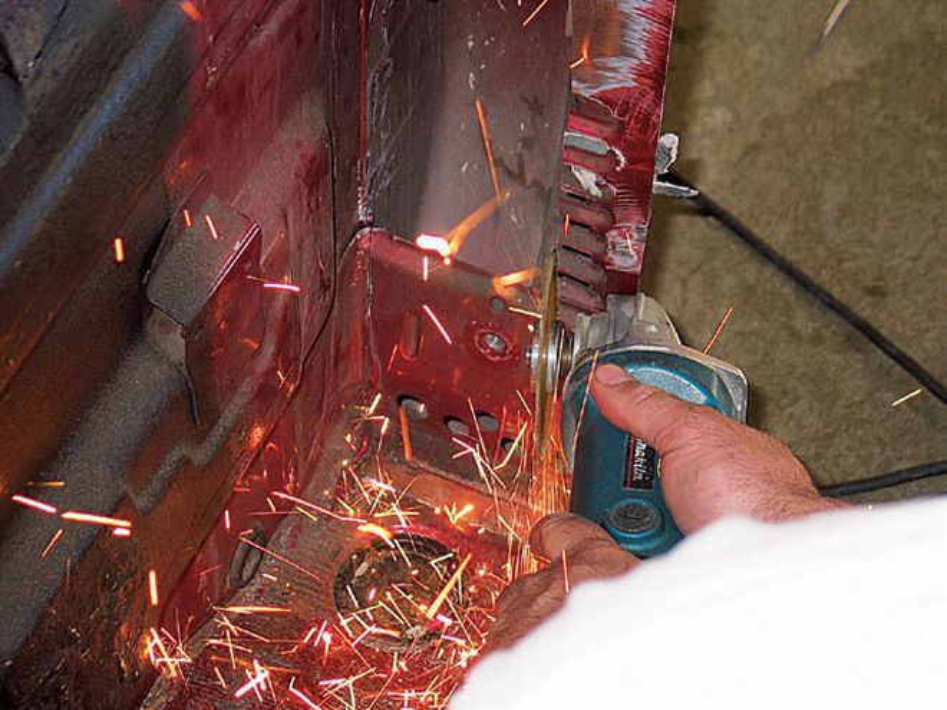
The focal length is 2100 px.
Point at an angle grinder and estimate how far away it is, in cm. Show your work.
Location: (594, 438)
Edges: (609, 297), (637, 555)
Size in pixels = √((637 - 609)² + (555 - 297)²) = 260 px
Actual size ≈ 14.0 cm
Depth = focal length · actual size / size in pixels = 2100 · 14.0 / 260 = 113.1 cm
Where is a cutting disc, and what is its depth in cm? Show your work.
Location: (547, 362)
Edges: (541, 461), (553, 250)
Size in pixels = √((553 - 541)² + (461 - 250)²) = 211 px
Actual size ≈ 11.4 cm
Depth = focal length · actual size / size in pixels = 2100 · 11.4 / 211 = 113.5 cm
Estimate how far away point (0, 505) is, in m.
0.89
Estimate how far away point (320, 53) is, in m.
1.05
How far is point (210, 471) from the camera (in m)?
1.03
